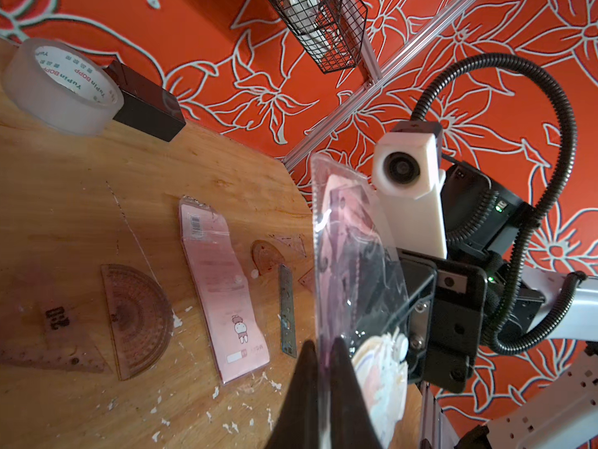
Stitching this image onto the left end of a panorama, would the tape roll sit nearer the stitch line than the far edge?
No

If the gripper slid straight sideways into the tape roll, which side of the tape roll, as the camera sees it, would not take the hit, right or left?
Left

